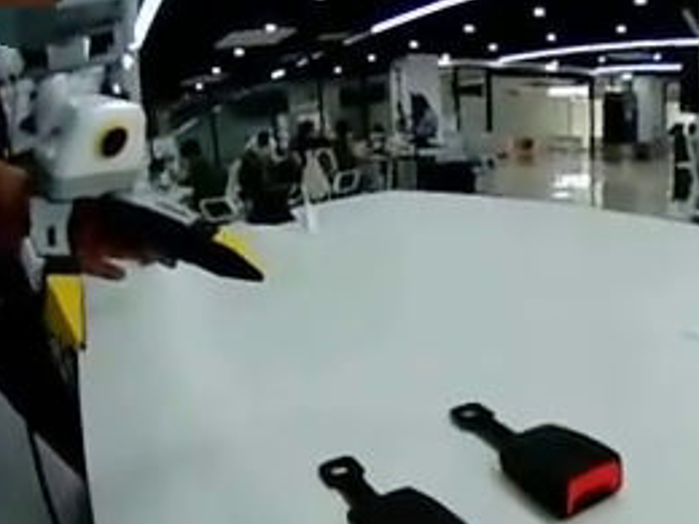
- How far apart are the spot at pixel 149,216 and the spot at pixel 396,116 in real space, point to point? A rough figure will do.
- 624 centimeters
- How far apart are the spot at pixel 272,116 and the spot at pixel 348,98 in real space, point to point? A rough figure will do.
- 88 centimeters
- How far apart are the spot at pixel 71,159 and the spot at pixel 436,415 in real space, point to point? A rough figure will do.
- 33 centimeters
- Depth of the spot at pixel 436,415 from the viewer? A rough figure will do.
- 43 centimeters
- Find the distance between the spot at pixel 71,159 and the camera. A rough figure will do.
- 34 centimeters
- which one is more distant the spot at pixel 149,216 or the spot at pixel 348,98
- the spot at pixel 348,98
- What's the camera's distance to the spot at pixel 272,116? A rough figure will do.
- 648 centimeters
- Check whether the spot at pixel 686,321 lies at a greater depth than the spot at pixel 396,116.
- no
